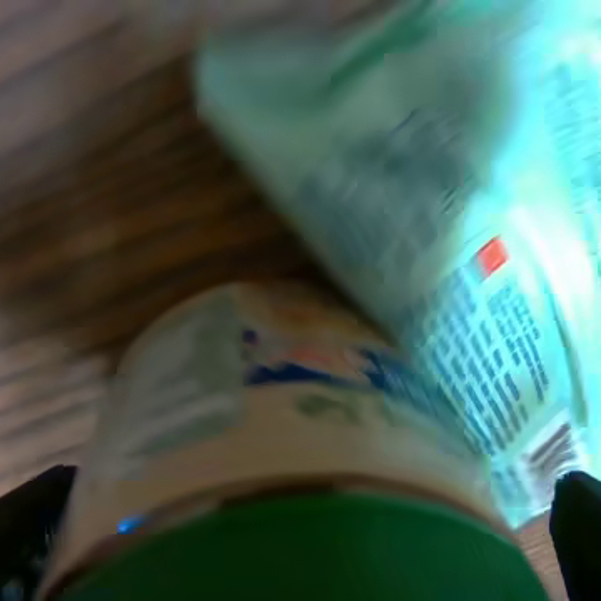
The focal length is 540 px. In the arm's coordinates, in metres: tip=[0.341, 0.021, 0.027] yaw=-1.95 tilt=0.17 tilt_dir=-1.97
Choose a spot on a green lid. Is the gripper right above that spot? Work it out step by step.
Green lid: pixel (314, 545)
Where the gripper would land: (301, 390)
Error right in the image ~ -0.007 m (measured parallel to the ground, though from here the point appears right of the landing spot)
Error up in the image ~ 0.027 m (measured parallel to the ground, though from here the point appears below the landing spot)
Image right, in the arm's axes = (cos(yaw), sin(yaw)) = (cos(-1.95), sin(-1.95)) = (-0.370, -0.929)
Image up, in the arm's axes = (-sin(yaw), cos(yaw)) = (0.929, -0.370)
Move = error right * image right + error up * image up = -0.007 * (-0.370, -0.929) + 0.027 * (0.929, -0.370) = (0.028, -0.003) m
Target = tip + move = (0.341, 0.021) + (0.028, -0.003) = (0.369, 0.018) m
Length of the move = sqrt(0.028**2 + (-0.003)**2) = 0.028 m
Lined up (within 0.02 m)? 0.028 >= 0.02, so no
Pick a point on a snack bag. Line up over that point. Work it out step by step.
Snack bag: pixel (506, 151)
Where the gripper would land: (301, 390)
Error right in the image ~ 0.036 m
Error up in the image ~ 0.055 m
Image right, in the arm's axes = (cos(yaw), sin(yaw)) = (cos(-1.95), sin(-1.95)) = (-0.370, -0.929)
Image up, in the arm's axes = (-sin(yaw), cos(yaw)) = (0.929, -0.370)
Move = error right * image right + error up * image up = 0.036 * (-0.370, -0.929) + 0.055 * (0.929, -0.370) = (0.038, -0.054) m
Target = tip + move = (0.341, 0.021) + (0.038, -0.054) = (0.379, -0.033) m
Length of the move = sqrt(0.038**2 + (-0.054)**2) = 0.066 m
Lined up to begin with (within 0.02 m)? 0.066 >= 0.02, so no
